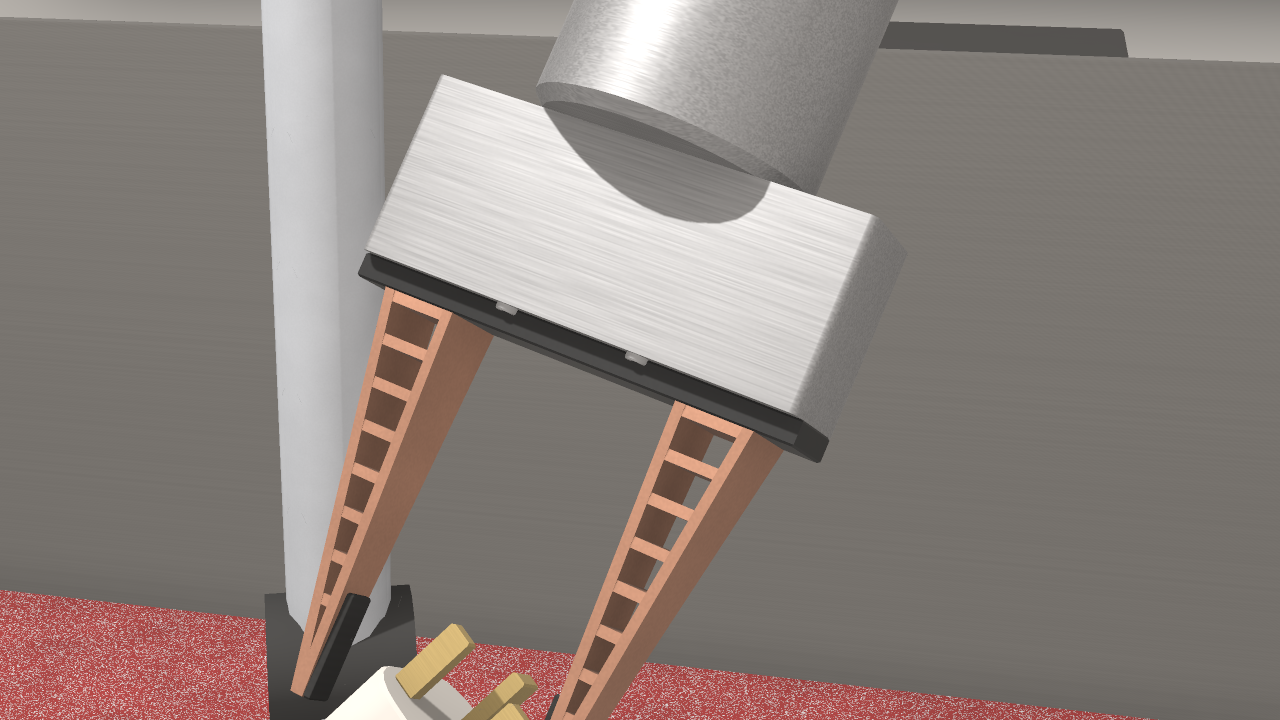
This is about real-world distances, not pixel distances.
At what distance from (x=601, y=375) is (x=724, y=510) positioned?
0.044 m

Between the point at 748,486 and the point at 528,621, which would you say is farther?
the point at 528,621

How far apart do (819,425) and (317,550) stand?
500 millimetres

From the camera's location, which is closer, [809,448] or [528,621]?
[809,448]

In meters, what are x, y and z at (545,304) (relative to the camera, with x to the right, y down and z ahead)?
(-0.021, -0.012, 0.399)

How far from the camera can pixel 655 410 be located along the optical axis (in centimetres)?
127.4

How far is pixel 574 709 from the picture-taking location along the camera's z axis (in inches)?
15.30

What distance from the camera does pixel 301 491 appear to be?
83.6 cm

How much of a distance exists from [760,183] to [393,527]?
11.6 cm

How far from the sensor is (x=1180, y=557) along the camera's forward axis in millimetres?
1215

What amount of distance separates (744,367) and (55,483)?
44.47 inches

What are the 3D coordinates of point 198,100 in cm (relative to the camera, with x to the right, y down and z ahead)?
(-31.1, -18.3, 129.3)

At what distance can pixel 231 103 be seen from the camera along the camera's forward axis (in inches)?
50.69

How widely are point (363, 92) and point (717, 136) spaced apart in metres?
0.411

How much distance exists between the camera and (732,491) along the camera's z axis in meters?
0.386

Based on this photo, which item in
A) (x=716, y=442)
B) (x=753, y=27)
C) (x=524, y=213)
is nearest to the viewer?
(x=753, y=27)

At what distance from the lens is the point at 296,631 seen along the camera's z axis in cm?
86.7

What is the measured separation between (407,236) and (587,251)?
4.5cm

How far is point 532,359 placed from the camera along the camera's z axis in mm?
1285

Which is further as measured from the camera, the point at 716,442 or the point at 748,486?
the point at 716,442

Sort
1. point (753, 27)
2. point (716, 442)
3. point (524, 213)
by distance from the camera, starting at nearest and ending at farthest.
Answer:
1. point (753, 27)
2. point (524, 213)
3. point (716, 442)

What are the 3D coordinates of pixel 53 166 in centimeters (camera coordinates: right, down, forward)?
(-42.6, -14.1, 133.3)

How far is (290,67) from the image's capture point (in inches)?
29.66
